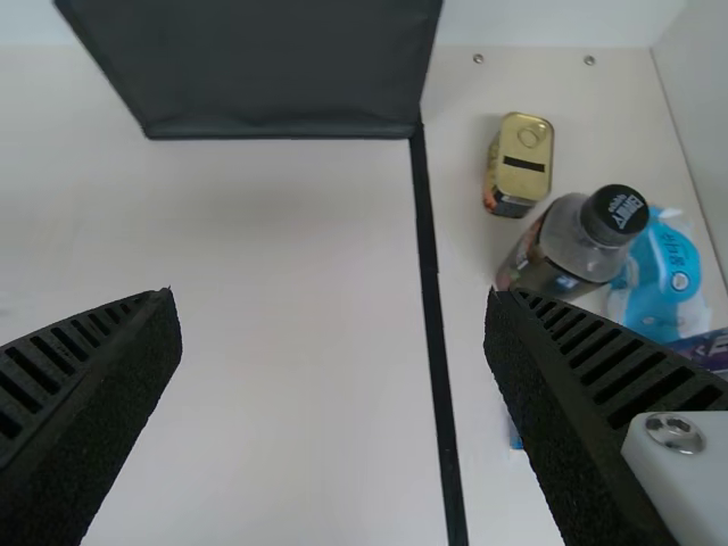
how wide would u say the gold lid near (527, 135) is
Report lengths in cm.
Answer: 5.5
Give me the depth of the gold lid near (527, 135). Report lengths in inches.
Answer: 18.2
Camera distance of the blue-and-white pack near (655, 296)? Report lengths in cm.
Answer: 40.1
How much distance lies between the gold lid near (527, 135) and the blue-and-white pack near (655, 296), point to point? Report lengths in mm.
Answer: 198
